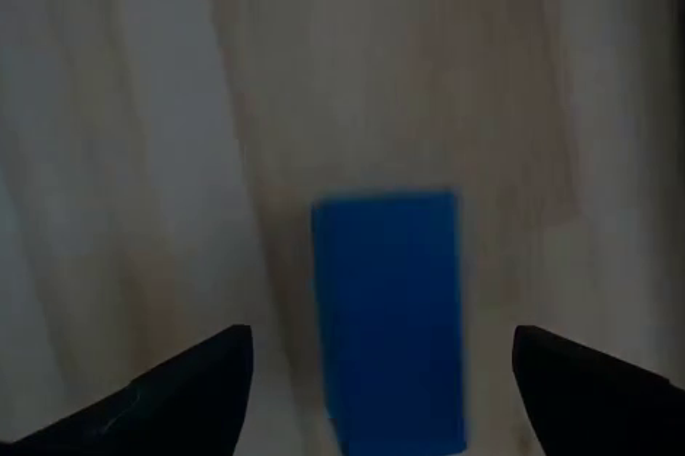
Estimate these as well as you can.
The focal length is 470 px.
How far are the fingers' ends from the blue block? A rough figure will do.
Around 2 cm, I'd say.
